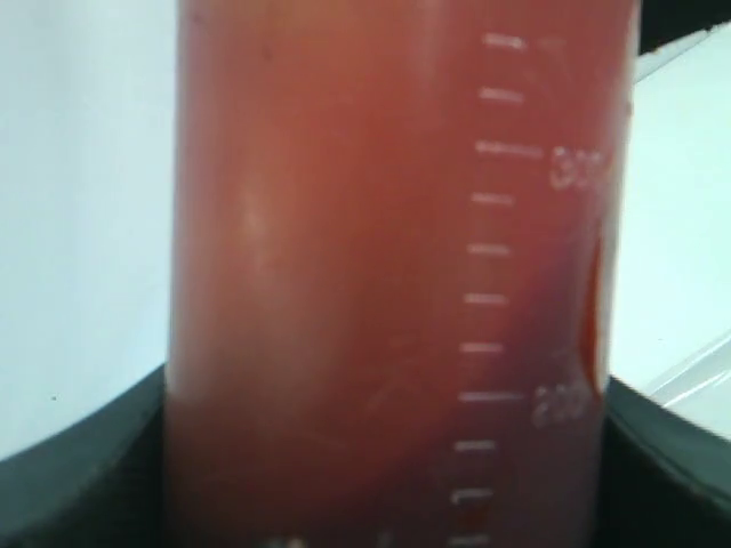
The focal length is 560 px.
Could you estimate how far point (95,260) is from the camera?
~17.1 in

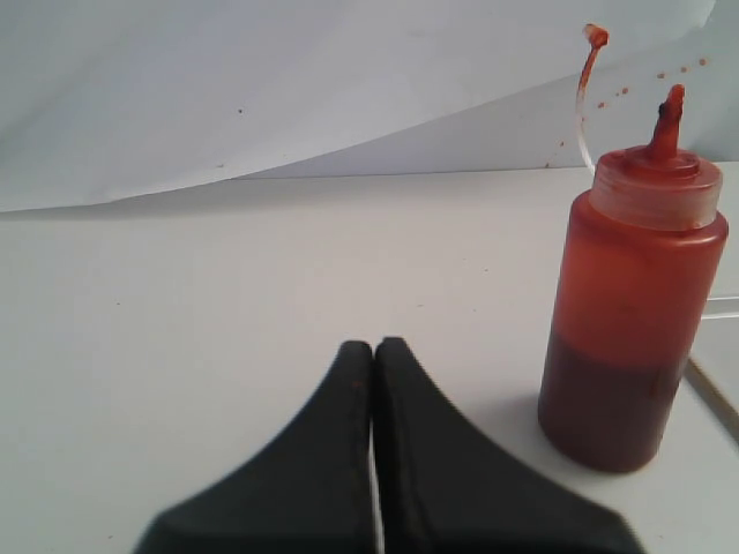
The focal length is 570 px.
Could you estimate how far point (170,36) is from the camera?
~21.3 in

